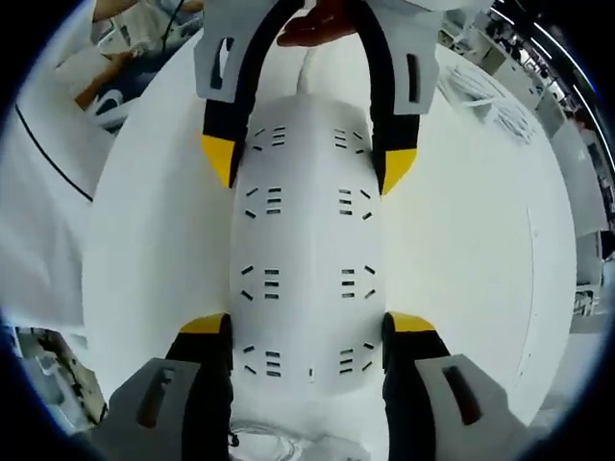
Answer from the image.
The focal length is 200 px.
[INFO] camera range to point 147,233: 12.7 cm
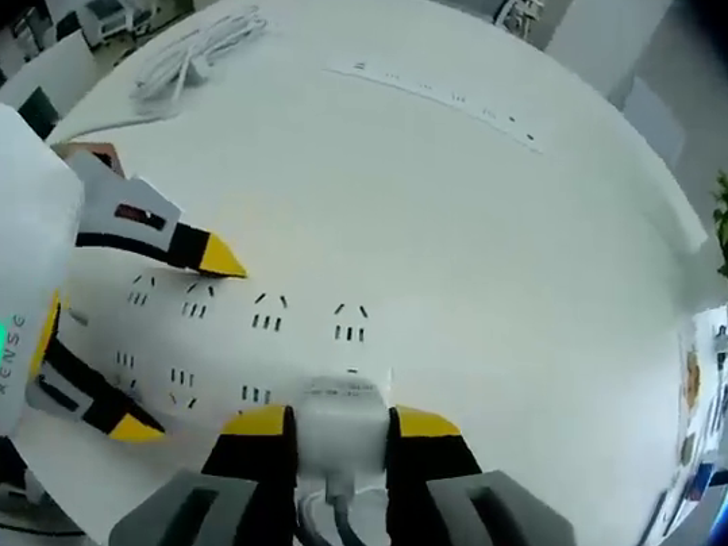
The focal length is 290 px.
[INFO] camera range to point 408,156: 23.6 cm
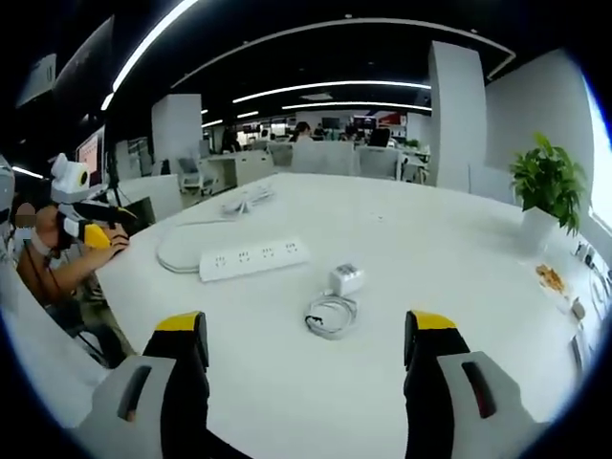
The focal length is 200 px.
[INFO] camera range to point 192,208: 72.1 cm
